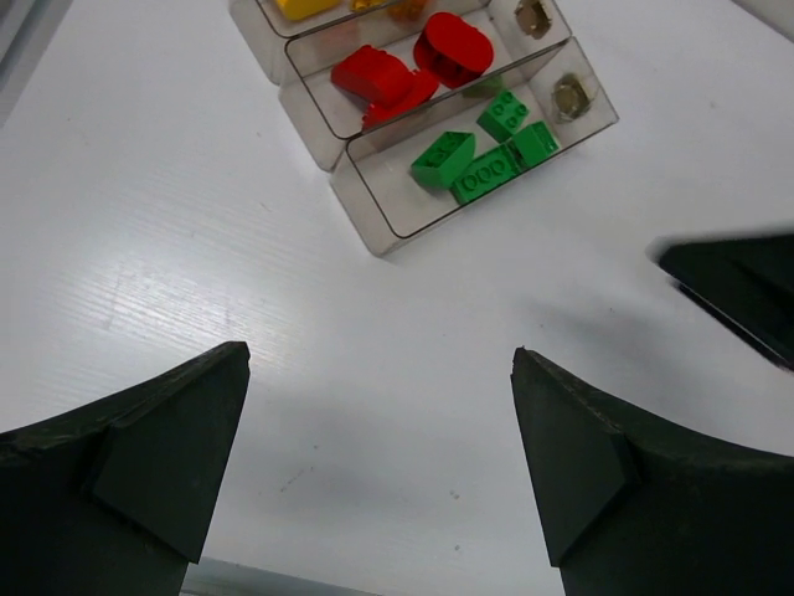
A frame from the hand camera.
Operator: With only rightward moves allowed in the camera's view, which of the green brick located at (494,168) or the red plastic toy brick located at (370,73) should be moved to close the gap between them?
Robot: the red plastic toy brick
Operator: From the viewpoint of someone looking back toward the camera, is the green brick located at (494,168) left of the red plastic toy brick located at (370,73)?
Robot: yes
Operator: If the image is covered over from the bottom upward, is the red plastic toy brick located at (370,73) hidden before the green brick located at (494,168)?
Robot: no
